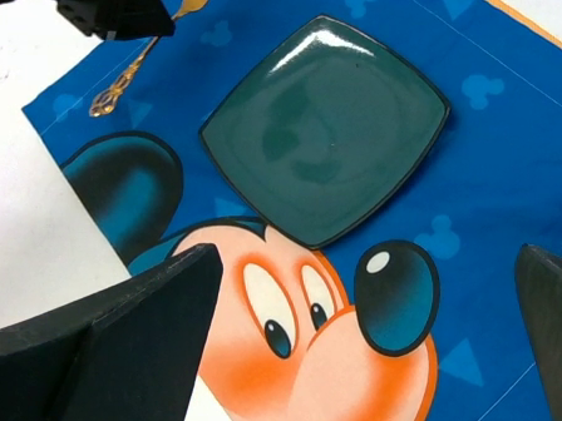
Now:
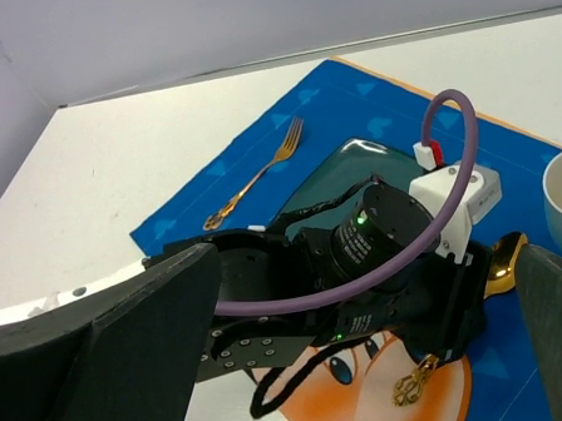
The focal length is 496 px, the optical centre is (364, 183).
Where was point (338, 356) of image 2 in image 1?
[275, 319]
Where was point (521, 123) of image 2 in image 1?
[555, 27]
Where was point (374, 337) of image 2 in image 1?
[322, 303]
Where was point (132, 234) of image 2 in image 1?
[25, 110]
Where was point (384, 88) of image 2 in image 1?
out of view
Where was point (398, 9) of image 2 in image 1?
out of view
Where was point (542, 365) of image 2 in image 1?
on the gripper
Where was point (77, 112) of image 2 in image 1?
out of view
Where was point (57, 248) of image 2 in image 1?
out of view
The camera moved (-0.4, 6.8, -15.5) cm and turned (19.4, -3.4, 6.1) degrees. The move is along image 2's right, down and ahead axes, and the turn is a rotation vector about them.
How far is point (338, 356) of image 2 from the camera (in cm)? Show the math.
Match in image 1: (275, 319)
Lens distortion: small
Without the rotation = (275, 319) rotated by (-19.4, 3.4, -6.1) degrees = (320, 534)
Shift in y = 534 − 356 = 178 px
Pixels from centre = 534 − 183 = 351 px
Depth = (focal length × move down − pixels from centre × move ahead) / shift = (496 × 6.8 − 351 × (-15.5)) / 178 = (3372.8 − (-5440.5)) / 178 = 8813.3 / 178 = 49.5 cm
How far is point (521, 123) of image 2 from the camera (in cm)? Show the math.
Match in image 1: (555, 27)
Lens distortion: small
Without the rotation = (555, 27) rotated by (-19.4, 3.4, -6.1) degrees = (570, 178)
Shift in y = 178 − 123 = 55 px
Pixels from centre = 178 − 183 = -5 px
Depth = (focal length × move down − pixels from centre × move ahead) / shift = (496 × 6.8 − (-5) × (-15.5)) / 55 = (3372.8 − 77.5) / 55 = 3295.3 / 55 = 59.9 cm
